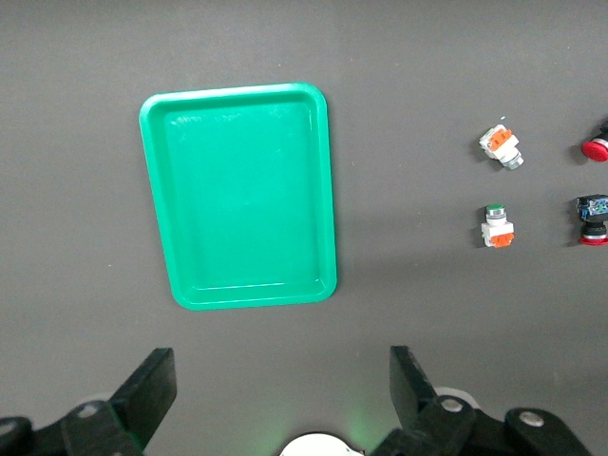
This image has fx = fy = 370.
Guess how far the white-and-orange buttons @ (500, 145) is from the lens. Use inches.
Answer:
20.8 inches
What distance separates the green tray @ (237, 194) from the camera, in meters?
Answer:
0.572 meters
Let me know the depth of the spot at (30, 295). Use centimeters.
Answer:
61.8 centimeters
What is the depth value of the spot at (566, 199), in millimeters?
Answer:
579 millimeters
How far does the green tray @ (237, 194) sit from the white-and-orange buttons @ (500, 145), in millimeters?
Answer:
394 millimeters
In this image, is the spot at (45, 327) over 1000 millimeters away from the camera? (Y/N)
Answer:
N
